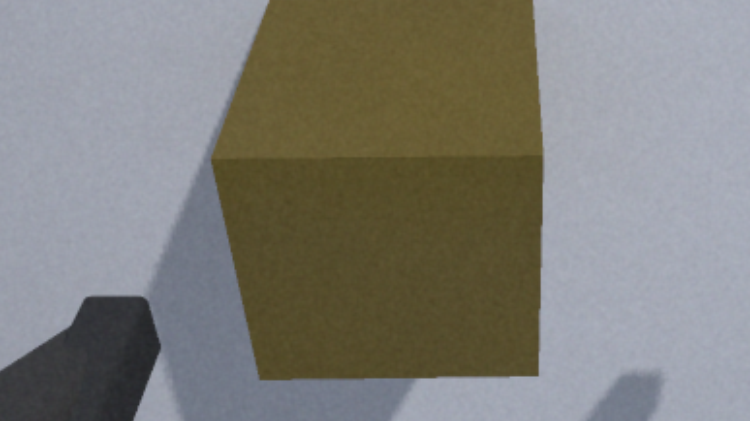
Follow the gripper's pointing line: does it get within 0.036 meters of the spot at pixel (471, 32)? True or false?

True

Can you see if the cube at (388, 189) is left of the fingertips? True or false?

True

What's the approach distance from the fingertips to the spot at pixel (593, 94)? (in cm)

3.0

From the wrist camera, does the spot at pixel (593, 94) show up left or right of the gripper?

right

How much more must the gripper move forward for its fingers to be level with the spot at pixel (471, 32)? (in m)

0.021

